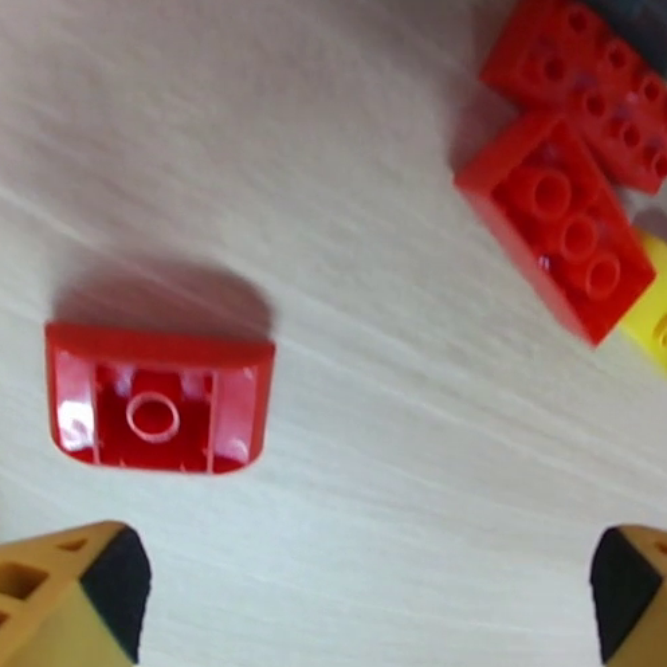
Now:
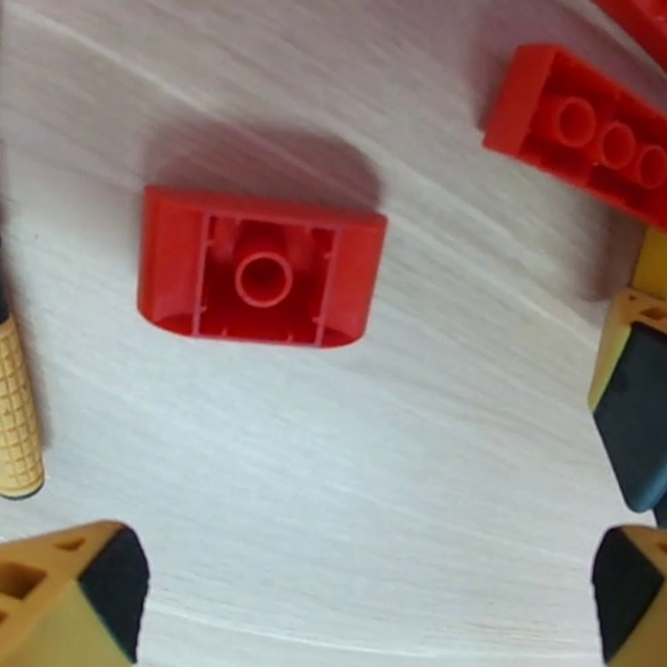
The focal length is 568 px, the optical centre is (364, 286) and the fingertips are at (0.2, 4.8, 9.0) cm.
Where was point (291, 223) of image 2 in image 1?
[169, 370]
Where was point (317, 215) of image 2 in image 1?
[195, 359]
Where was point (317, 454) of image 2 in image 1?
[235, 550]
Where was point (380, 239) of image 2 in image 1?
[263, 375]
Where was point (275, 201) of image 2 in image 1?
[163, 337]
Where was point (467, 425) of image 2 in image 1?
[381, 522]
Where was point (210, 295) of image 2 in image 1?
[105, 431]
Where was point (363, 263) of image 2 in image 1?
[247, 399]
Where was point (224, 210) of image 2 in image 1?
[108, 357]
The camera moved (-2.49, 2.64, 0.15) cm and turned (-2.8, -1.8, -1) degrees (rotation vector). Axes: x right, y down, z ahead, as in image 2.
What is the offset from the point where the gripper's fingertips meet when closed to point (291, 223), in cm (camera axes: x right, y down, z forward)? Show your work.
Match in image 1: (169, 370)
Lens distortion: small
With the camera's turn undone = (169, 370) rotated by (2.8, 1.8, 1) degrees = (189, 338)
Shift in y = 338 - 223 = 115 px
Pixels from centre = 338 - 286 = 52 px
Depth = (focal length × move down - pixels from centre × move ahead) / shift = (568 × 2.64 - 52 × 0.15) / 115 = (1499.52 - 7.8) / 115 = 1491.72 / 115 = 13.0 cm
Right of the camera = (x - centre x) × depth / focal length = (291 - 364) × 13.0 / 568 = -1.7 cm
Down from the camera = (y - centre y) × depth / focal length = (223 - 286) × 13.0 / 568 = -1.4 cm
From the fingertips = (right, down, depth) - fingertips = (-1.7, -1.4, 13.0) - (0.2, 4.8, 9.0) = (-1.9, -6.2, 4.0) cm
Would the fingertips close on that exact spot? no
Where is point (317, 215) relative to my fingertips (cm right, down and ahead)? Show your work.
Match in image 1: (195, 359)
Lens distortion: small
With the camera's turn undone = (195, 359) rotated by (2.8, 1.8, 1) degrees = (214, 328)
Shift in y = 328 - 215 = 113 px
Pixels from centre = 328 - 286 = 42 px
Depth = (focal length × move down - pixels from centre × move ahead) / shift = (568 × 2.64 - 42 × 0.15) / 113 = (1499.52 - 6.3) / 113 = 1493.22 / 113 = 13.2 cm
Right of the camera = (x - centre x) × depth / focal length = (317 - 364) × 13.2 / 568 = -1.1 cm
Down from the camera = (y - centre y) × depth / focal length = (215 - 286) × 13.2 / 568 = -1.6 cm
From the fingertips = (right, down, depth) - fingertips = (-1.1, -1.6, 13.2) - (0.2, 4.8, 9.0) = (-1.3, -6.4, 4.2) cm
Would the fingertips close on that exact spot? no
